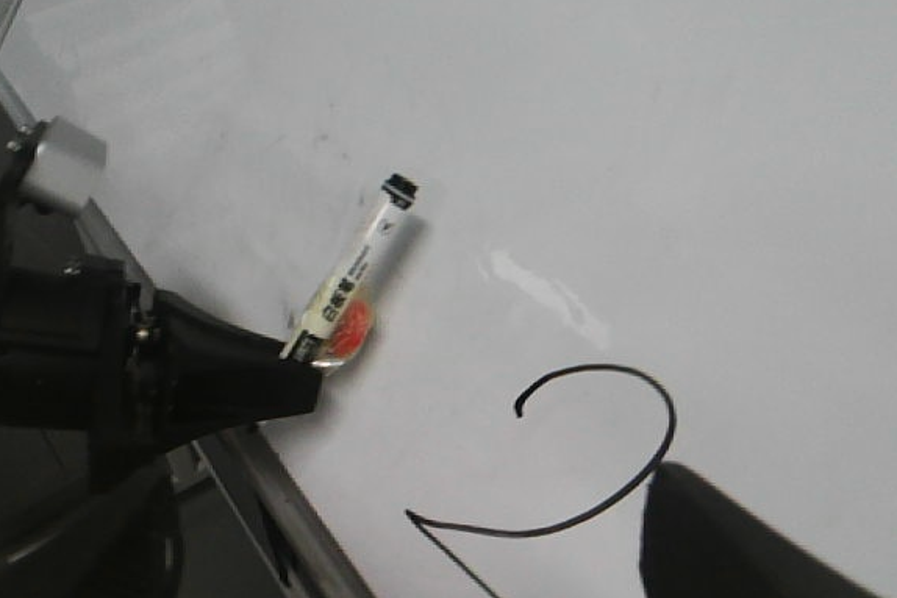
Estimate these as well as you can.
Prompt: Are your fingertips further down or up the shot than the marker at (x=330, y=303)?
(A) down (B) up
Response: A

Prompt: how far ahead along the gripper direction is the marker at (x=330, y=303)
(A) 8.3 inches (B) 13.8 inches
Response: A

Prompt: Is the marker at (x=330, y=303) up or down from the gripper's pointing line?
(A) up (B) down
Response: B

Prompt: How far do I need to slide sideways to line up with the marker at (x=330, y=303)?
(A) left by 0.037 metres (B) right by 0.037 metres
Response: A

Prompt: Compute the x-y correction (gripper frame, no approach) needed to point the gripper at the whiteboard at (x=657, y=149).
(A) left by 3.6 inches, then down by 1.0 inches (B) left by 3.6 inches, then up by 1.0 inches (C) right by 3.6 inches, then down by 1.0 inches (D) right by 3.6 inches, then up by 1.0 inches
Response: D

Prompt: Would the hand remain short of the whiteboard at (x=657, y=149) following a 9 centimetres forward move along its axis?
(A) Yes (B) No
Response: A

